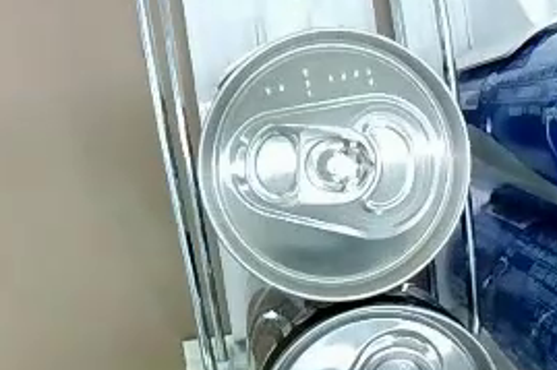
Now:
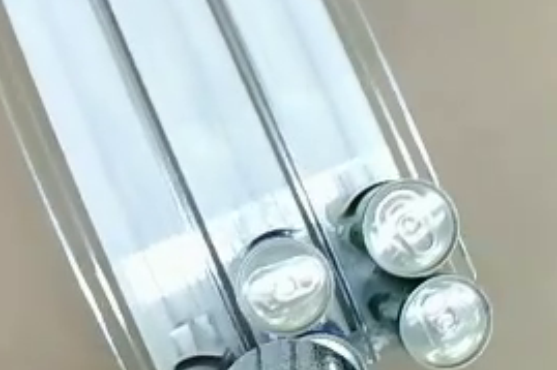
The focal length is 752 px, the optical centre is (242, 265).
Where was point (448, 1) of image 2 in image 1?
out of view
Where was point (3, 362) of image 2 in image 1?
out of view
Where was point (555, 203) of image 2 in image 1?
out of view
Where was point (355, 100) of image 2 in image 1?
out of view
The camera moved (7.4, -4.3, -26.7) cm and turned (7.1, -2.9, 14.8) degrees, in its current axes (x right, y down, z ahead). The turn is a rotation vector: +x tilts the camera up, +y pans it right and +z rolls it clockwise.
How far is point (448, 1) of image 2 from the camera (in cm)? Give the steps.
Same point in image 1: out of view, so can't triangulate
Depth ≈ 51.6 cm
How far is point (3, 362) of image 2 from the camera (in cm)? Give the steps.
Same point in image 1: out of view, so can't triangulate
Depth ≈ 53.8 cm
